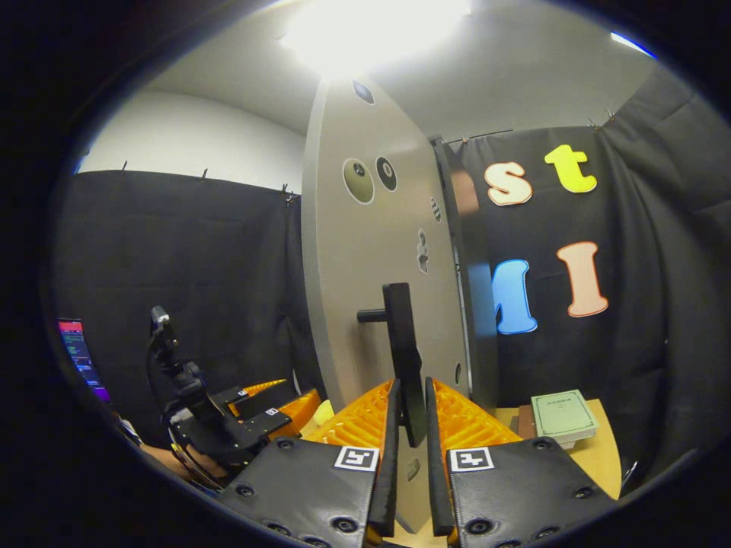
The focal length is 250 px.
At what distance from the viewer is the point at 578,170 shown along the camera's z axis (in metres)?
0.55

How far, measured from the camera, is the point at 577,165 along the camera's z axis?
0.55 metres

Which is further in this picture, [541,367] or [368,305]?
[541,367]

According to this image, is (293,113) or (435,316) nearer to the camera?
(435,316)

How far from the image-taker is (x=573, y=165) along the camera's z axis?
562mm

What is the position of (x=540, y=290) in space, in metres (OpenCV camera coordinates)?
(0.566, 0.060, 0.644)

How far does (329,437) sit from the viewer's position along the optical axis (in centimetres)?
7.6

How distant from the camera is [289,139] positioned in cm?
194.6

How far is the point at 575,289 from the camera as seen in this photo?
570mm

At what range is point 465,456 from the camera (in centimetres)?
4.9

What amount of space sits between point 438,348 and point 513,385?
68.1 centimetres

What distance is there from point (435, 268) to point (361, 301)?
0.17 meters

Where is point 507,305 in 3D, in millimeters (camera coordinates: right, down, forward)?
(468, 120, 701)

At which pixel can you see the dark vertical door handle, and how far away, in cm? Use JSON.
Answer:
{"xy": [402, 351], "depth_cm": 12.4}

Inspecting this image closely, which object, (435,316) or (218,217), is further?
(218,217)

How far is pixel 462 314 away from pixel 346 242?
1.043 ft

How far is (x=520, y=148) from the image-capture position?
0.69m

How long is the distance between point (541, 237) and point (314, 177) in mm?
810

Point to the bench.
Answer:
(600,457)
